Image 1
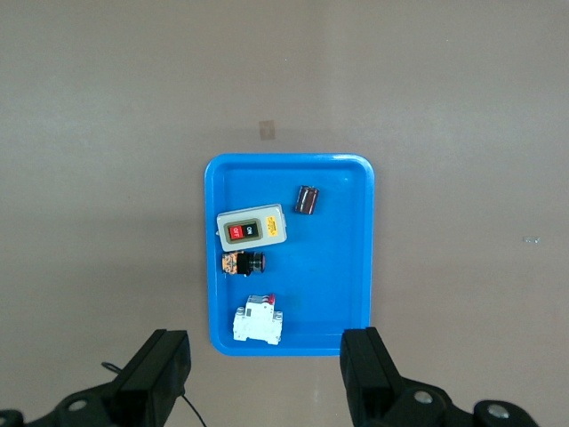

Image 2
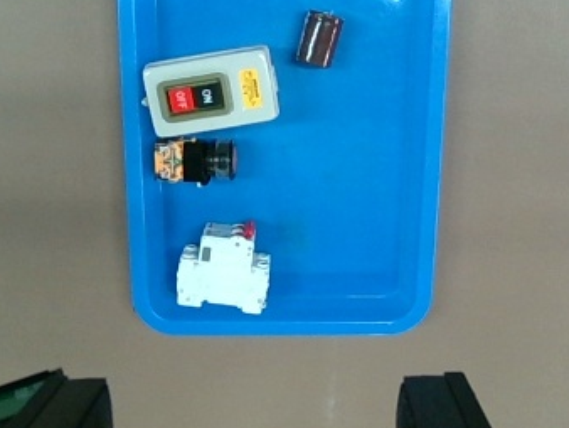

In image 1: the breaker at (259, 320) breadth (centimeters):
8
